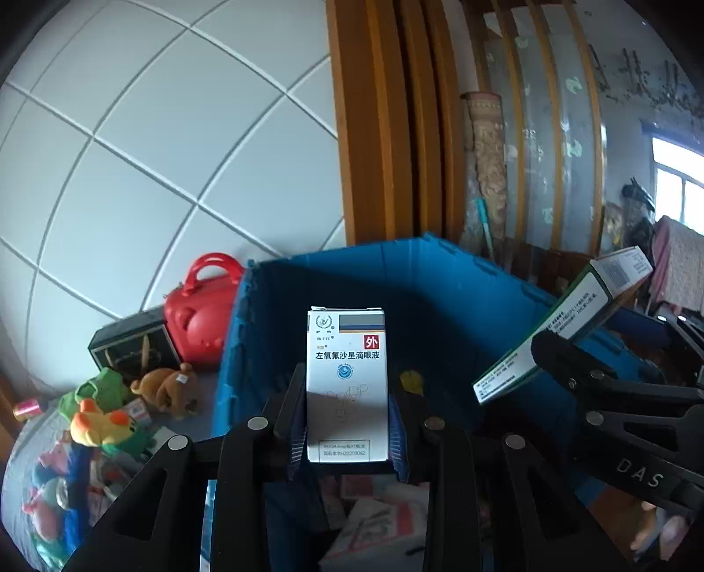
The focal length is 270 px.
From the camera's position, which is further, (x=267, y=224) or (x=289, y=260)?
(x=267, y=224)

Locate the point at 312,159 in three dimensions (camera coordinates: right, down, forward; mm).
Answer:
(-106, -437, 754)

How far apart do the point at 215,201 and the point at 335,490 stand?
29.31 inches

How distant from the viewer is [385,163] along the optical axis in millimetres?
747

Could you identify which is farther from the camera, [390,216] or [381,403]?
[390,216]

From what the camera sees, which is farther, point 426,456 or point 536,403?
point 536,403

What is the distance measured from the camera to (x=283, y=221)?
0.789 metres

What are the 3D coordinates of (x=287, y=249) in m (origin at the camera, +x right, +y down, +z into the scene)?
(-0.185, -0.162, 0.832)

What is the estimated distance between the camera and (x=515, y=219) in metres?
1.144

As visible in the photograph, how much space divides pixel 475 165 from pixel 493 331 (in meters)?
0.884

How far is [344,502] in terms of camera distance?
32.2 centimetres

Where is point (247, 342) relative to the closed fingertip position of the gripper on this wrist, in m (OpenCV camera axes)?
(-0.105, 0.010, 0.143)

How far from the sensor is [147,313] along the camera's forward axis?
62.6 cm

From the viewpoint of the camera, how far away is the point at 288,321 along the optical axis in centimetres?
58.8

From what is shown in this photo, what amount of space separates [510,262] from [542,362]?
1.410 meters

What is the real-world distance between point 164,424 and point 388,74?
1107mm

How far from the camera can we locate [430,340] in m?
0.606

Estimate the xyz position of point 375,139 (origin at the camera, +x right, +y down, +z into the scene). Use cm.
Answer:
(8.8, -48.6, 71.1)

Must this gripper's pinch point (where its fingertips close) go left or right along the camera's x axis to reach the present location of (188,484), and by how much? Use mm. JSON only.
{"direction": "left", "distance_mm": 43}

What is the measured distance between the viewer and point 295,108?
0.661m

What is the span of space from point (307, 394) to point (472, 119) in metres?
1.245

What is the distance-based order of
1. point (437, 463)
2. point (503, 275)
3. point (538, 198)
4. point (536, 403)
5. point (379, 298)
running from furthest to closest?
point (538, 198), point (379, 298), point (503, 275), point (536, 403), point (437, 463)

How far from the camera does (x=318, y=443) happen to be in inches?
3.63

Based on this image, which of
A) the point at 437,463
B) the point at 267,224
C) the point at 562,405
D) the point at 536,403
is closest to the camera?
the point at 437,463

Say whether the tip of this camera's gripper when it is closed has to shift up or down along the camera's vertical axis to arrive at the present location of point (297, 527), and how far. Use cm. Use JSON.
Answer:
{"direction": "down", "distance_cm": 17.8}

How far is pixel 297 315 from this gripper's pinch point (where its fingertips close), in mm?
471

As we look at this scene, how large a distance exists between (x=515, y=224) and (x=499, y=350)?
1.094m
